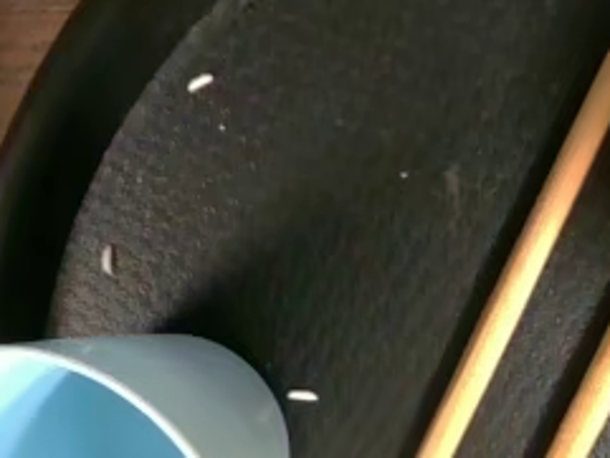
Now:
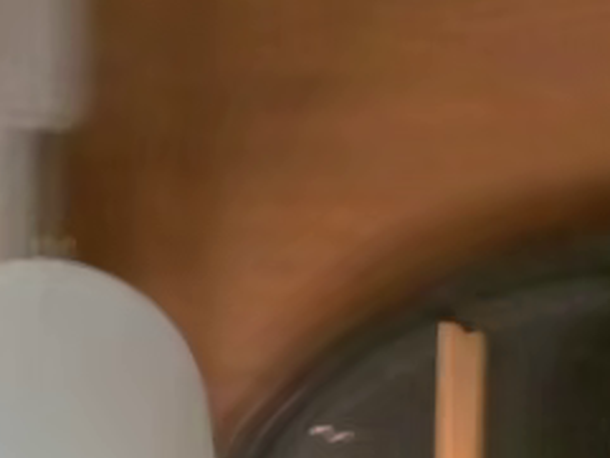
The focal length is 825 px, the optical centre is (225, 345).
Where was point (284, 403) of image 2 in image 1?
[104, 39]
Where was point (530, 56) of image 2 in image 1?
out of view
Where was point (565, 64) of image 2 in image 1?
out of view
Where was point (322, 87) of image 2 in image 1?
out of view
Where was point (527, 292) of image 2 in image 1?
out of view
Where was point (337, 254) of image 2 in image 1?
out of view
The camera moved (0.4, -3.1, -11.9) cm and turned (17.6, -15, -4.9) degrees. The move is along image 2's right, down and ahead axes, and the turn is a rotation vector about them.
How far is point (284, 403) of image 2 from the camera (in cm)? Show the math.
In image 1: (104, 39)
Lens distortion: small
Corrected for the turn = (104, 39) rotated by (-17.6, 15, 4.9) degrees = (338, 307)
Shift in y = 307 − 403 = -96 px
Pixels from centre = 307 − 345 = -38 px
Depth = (focal length × move down − pixels from centre × move ahead) ÷ shift = (825 × (-3.1) − (-38) × (-11.9)) ÷ (-96) = (-2557.5 − 452.2) ÷ (-96) = -3009.7 ÷ (-96) = 31.4 cm
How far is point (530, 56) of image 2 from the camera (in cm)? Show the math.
In image 1: out of view, so can't triangulate
Depth ≈ 26.4 cm
